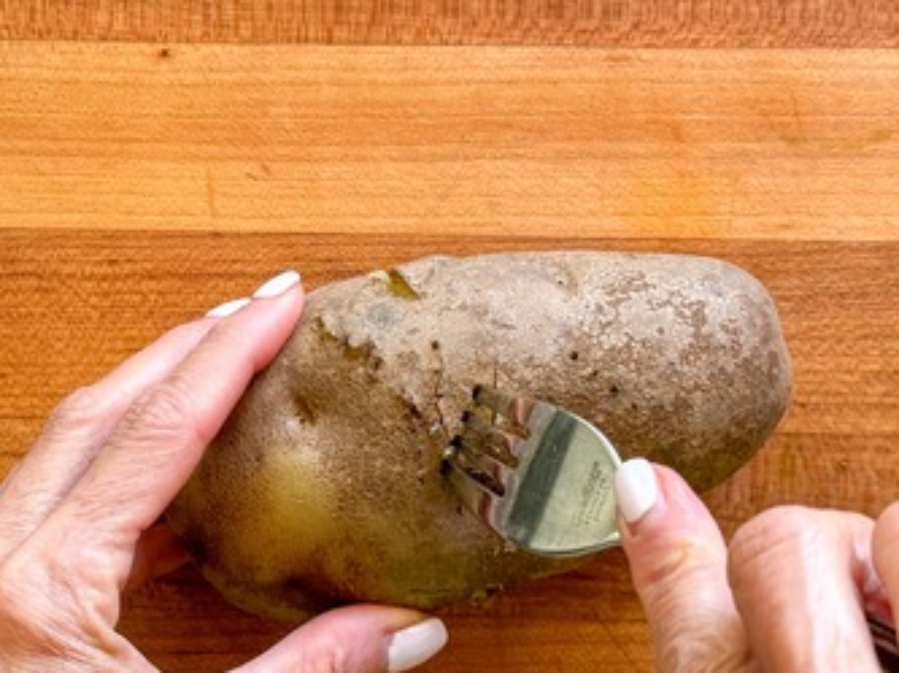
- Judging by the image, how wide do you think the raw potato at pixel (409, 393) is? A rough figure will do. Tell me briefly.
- Looks like 0.07 meters.
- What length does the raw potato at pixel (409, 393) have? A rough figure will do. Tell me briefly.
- Roughly 0.13 meters at its longest.
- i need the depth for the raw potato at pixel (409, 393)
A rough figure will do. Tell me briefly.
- Somewhere near 0.43 meters.
